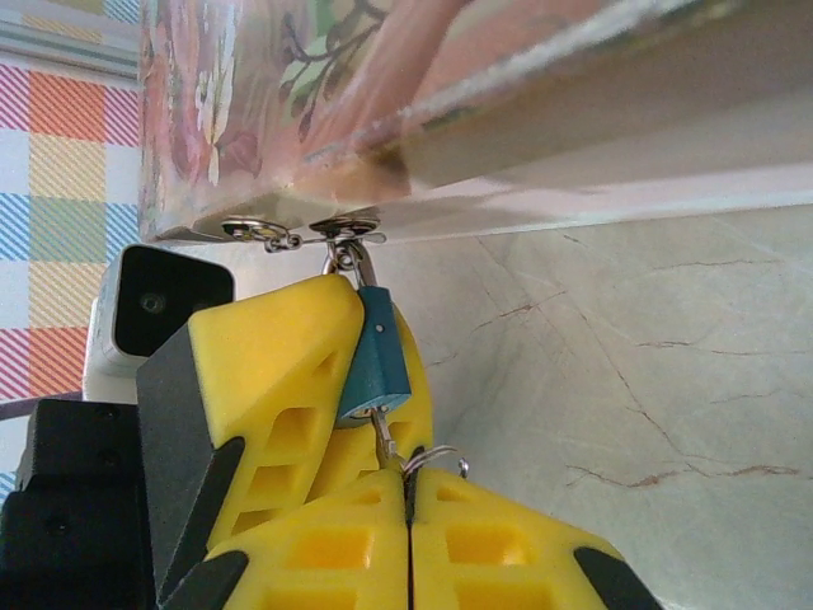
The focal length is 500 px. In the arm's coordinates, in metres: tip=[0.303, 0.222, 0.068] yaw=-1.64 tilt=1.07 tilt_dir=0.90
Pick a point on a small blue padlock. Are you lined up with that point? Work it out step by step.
Small blue padlock: at (376, 386)
Spot straight below the gripper: (599, 453)
Error right in the image ≈ -0.006 m
Error up in the image ≈ 0.020 m
Image right, in the arm's axes = (cos(yaw), sin(yaw)) = (cos(-1.64), sin(-1.64)) = (-0.069, -0.998)
Image up, in the arm's axes = (-sin(yaw), cos(yaw)) = (0.998, -0.069)
Move = error right * image right + error up * image up = -0.006 * (-0.069, -0.998) + 0.020 * (0.998, -0.069) = (0.020, 0.005) m
Goal = tip + move = (0.303, 0.222) + (0.020, 0.005) = (0.323, 0.227) m
Distance to move = sqrt(0.020^2 + 0.005^2) = 0.021 m
Lined up (within 0.02 m)? 0.021 >= 0.02, so no
